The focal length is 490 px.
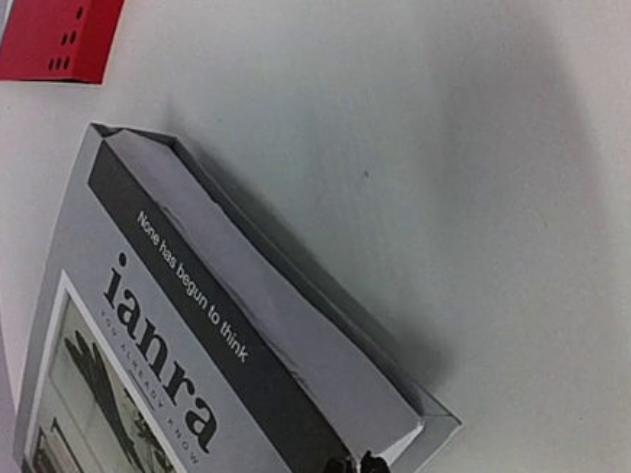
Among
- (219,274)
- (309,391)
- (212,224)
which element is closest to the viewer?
(309,391)

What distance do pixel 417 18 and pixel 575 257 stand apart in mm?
89

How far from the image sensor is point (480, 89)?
0.134m

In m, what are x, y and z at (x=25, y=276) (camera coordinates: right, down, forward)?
(-0.208, 0.029, 0.313)

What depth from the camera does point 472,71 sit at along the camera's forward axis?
0.135 meters

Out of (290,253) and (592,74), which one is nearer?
(592,74)

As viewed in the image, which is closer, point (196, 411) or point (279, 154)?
point (196, 411)

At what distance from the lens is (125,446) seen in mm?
148

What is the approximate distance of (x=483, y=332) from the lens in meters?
0.132

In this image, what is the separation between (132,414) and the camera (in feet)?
0.466

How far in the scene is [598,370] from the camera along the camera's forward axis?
4.45 inches

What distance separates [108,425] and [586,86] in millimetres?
185

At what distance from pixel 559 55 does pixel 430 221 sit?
0.062m

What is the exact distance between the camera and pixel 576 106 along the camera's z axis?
0.386 feet

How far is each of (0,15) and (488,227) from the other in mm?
527

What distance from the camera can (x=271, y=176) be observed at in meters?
0.178

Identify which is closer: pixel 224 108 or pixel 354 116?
pixel 354 116

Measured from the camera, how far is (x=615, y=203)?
0.112 m

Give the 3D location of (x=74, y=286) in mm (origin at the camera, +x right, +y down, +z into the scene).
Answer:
(-87, 18, 163)

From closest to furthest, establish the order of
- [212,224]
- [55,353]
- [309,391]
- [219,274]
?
[309,391] < [219,274] < [212,224] < [55,353]

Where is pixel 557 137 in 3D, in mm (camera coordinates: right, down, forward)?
(66, -27, 121)

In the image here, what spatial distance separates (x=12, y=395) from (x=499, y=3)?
17.04 inches

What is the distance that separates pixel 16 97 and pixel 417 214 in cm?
35.6
